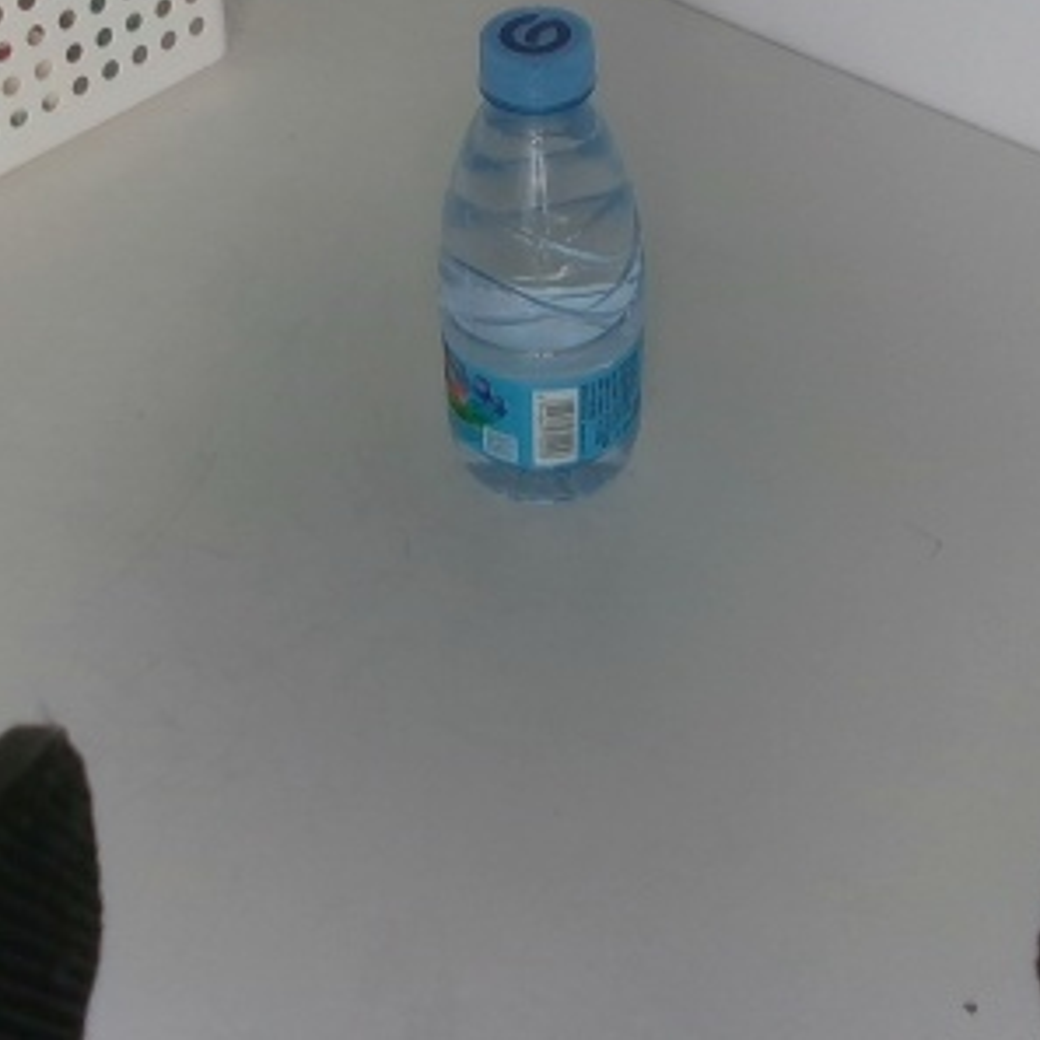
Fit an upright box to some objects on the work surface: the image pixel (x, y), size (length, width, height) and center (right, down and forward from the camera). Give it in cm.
clear plastic water bottle: [541, 236], [4.9, 4.6, 16.8], [0.8, -6.1, 46.9] cm

